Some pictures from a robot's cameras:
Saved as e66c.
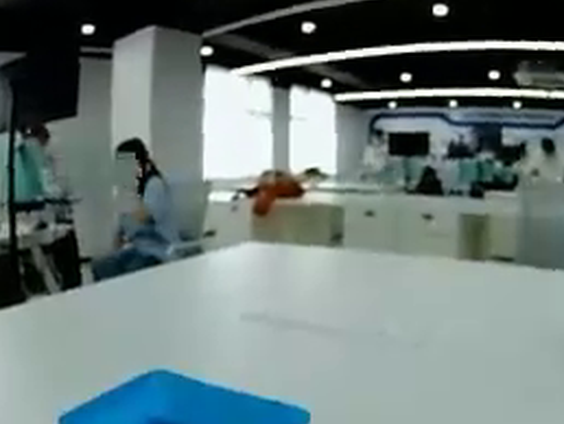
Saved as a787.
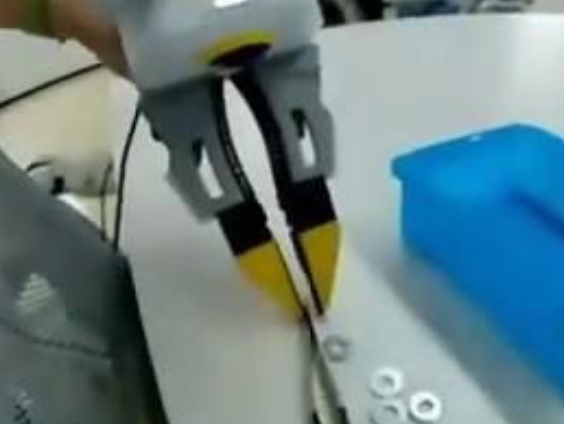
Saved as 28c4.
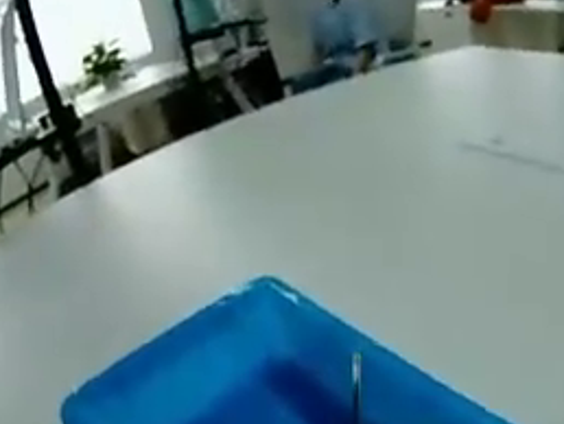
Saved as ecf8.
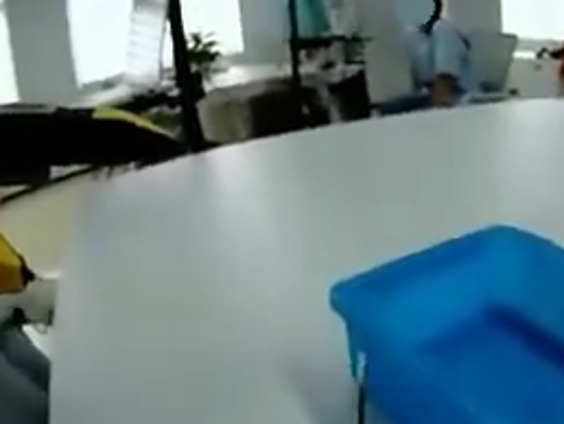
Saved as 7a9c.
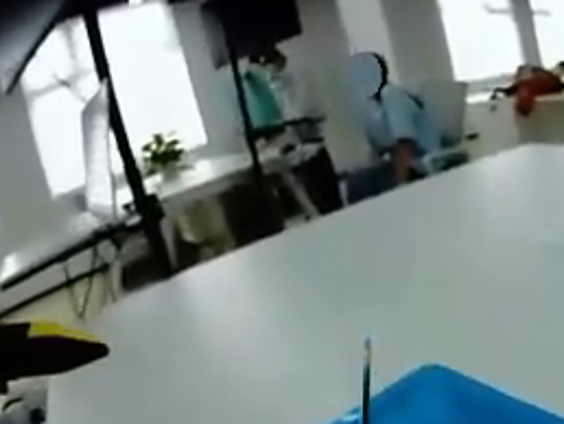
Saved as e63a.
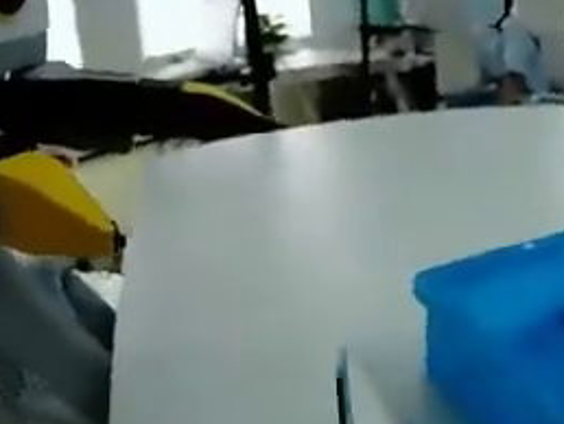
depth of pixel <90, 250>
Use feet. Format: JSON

{"answer_ft": 0.4}

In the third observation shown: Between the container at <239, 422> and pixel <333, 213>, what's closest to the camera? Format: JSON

{"answer": "container at <239, 422>"}

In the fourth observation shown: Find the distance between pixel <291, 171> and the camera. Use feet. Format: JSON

{"answer_ft": 1.9}

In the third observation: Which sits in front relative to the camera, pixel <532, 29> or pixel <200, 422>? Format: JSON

{"answer": "pixel <200, 422>"}

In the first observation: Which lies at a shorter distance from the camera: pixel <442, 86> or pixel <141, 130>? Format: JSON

{"answer": "pixel <141, 130>"}

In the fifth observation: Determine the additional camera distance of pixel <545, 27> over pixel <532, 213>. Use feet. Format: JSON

{"answer_ft": 15.1}

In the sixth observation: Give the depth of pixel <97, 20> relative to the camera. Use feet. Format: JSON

{"answer_ft": 12.5}

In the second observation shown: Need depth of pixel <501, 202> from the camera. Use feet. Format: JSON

{"answer_ft": 1.0}

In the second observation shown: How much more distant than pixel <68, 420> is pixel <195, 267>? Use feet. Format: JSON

{"answer_ft": 0.3}

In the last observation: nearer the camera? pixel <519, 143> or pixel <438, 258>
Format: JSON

{"answer": "pixel <438, 258>"}

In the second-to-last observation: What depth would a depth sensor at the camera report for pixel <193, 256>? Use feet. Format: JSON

{"answer_ft": 9.6}

